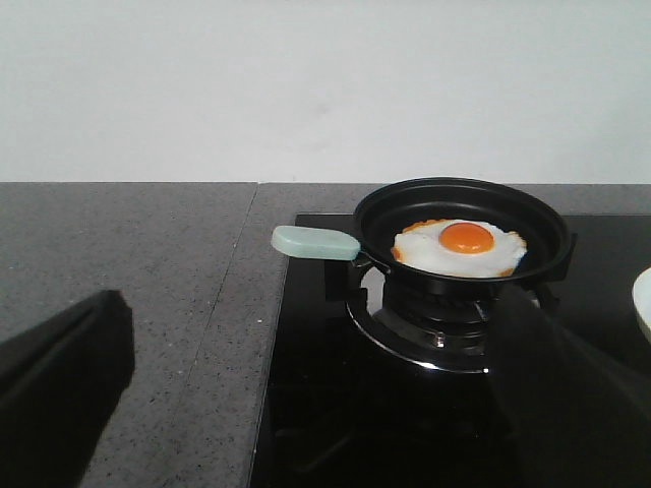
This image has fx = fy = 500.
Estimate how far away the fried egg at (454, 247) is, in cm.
38.8
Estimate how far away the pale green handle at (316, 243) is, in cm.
35.2
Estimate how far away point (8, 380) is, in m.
0.067
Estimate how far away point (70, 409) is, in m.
0.077
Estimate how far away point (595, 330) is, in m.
0.414
